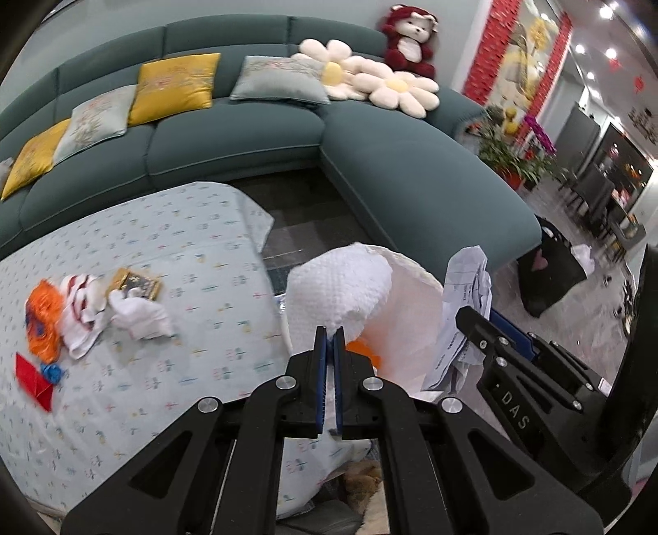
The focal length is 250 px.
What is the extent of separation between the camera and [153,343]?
25.7 centimetres

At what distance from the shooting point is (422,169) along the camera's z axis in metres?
0.719

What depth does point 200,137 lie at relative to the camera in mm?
713

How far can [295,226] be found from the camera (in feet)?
3.408

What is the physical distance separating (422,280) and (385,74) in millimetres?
1362

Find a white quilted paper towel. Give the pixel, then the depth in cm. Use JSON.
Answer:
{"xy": [337, 288], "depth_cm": 14.0}

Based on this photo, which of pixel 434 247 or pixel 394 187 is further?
pixel 394 187

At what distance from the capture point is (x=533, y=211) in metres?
1.898

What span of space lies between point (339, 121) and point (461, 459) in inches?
41.45

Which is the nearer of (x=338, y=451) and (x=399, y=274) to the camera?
(x=338, y=451)

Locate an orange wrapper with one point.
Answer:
[43,317]

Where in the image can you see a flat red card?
(35, 383)

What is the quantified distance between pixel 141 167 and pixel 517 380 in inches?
39.37

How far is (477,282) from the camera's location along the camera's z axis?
164mm

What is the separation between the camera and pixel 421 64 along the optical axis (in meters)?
1.245

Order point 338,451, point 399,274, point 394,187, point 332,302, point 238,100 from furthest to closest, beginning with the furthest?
point 238,100 > point 394,187 > point 399,274 > point 338,451 > point 332,302

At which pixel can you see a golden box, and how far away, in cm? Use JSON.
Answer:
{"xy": [136, 284], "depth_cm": 28.6}

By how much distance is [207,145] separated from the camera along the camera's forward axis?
2.383ft

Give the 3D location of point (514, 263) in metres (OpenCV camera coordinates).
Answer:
(1.082, -0.026, 1.206)

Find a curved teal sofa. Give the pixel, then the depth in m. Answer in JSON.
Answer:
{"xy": [247, 136], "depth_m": 0.780}

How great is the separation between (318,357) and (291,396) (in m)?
0.025

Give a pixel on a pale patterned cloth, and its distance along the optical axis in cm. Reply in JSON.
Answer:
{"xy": [156, 247], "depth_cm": 34.5}

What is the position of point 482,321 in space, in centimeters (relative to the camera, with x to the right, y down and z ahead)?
(9.5, 3.4, 13.6)
